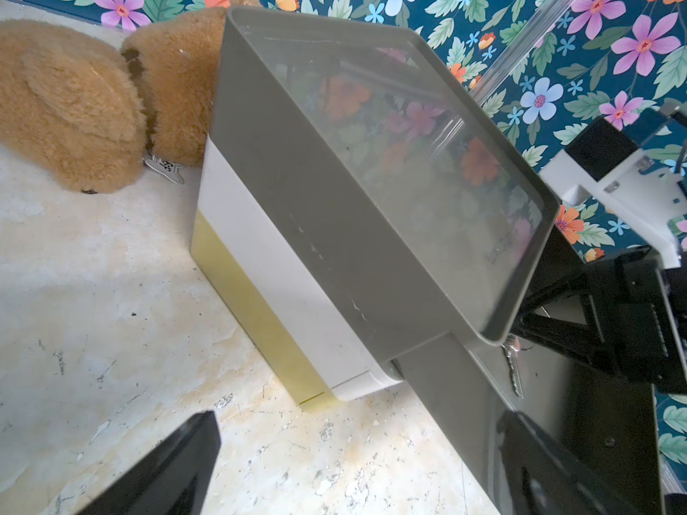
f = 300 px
What's the z-distance of the brown plush bear at (54, 107) from the camera in cm? Tell me briefly.
Its depth is about 22.1cm.
depth of the surface at (264, 294)
[cm] Tell me briefly.
It's roughly 23.8cm from the lens.
What's the camera depth reading for the surface at (223, 271) in cm? Tell me briefly.
27.3cm.
Let me know the depth of the surface at (355, 359). [cm] Tell me briefly.
Maybe 19.1cm.
Say the depth of the surface at (519, 497). [cm] Tell me briefly.
The surface at (519, 497) sits about 8.3cm away.
Is the surface at (286, 88) nearer the camera than the surface at (566, 105) is? True or false?
true
Estimate the camera's range to the surface at (71, 469). [cm] Tell me briefly.
I'd say 21.0cm.
